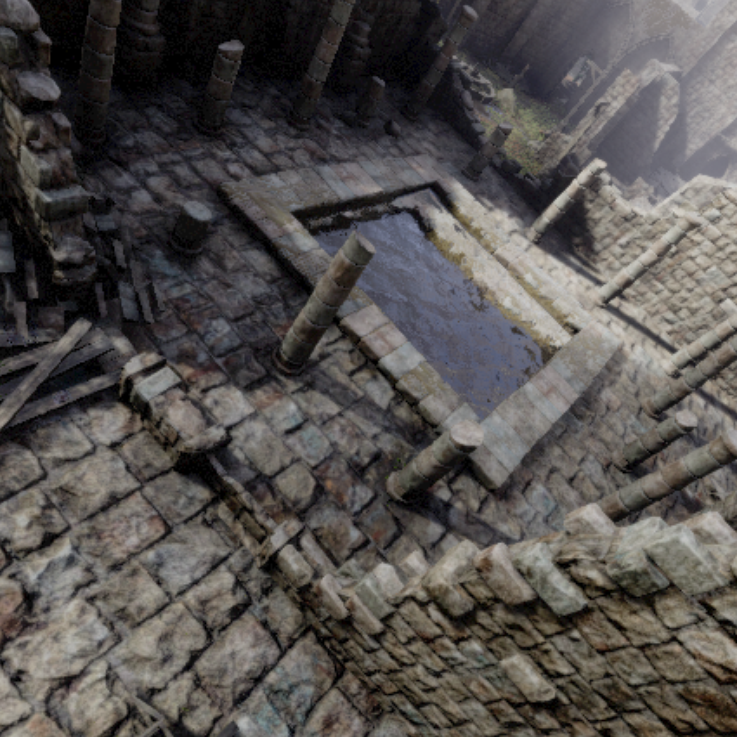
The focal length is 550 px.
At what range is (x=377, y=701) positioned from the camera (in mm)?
8040

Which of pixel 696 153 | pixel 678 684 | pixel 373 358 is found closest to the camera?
pixel 678 684

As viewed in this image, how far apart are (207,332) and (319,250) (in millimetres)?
4245

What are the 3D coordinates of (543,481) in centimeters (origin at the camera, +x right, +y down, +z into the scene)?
(418, 276, 1333)

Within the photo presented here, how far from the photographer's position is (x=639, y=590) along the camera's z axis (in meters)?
4.86

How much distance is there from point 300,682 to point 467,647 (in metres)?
2.76

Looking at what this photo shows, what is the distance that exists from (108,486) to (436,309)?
410 inches

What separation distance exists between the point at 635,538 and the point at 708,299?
1965cm

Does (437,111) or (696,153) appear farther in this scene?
(696,153)

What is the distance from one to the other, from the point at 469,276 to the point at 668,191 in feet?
103

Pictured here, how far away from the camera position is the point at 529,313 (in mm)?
18735

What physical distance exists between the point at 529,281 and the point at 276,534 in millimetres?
13848

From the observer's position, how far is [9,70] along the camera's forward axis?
7678mm

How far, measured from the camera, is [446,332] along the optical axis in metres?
15.6

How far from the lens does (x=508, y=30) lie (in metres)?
45.9

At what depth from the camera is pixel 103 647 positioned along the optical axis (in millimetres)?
6720

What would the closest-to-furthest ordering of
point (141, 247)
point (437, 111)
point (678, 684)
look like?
1. point (678, 684)
2. point (141, 247)
3. point (437, 111)

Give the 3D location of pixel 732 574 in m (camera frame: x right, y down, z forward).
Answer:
(2.91, 1.67, 4.44)

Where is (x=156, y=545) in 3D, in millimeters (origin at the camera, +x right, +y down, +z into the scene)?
(-3136, 2628, 7858)

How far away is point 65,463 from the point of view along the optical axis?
7905 millimetres

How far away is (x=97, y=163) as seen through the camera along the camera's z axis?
1230cm

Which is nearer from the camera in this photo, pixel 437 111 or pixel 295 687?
pixel 295 687

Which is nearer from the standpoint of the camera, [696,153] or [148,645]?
[148,645]
